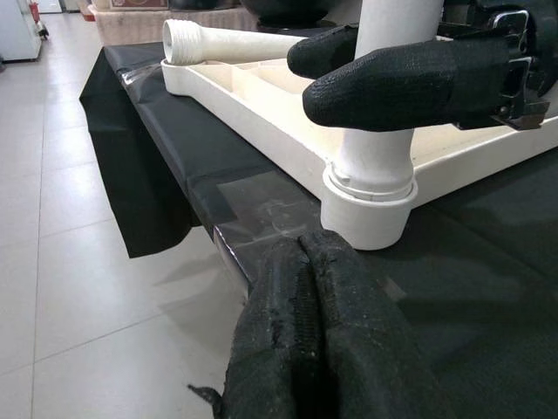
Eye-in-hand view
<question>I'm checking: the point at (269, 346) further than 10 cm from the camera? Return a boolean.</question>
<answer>False</answer>
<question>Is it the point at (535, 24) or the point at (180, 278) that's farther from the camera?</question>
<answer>point at (180, 278)</answer>
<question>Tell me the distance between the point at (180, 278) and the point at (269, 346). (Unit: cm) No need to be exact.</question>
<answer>95</answer>
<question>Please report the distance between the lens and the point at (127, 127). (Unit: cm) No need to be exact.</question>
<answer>65</answer>
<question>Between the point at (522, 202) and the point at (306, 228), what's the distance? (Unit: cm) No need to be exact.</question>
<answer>15</answer>
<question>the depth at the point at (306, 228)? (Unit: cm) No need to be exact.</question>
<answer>22</answer>
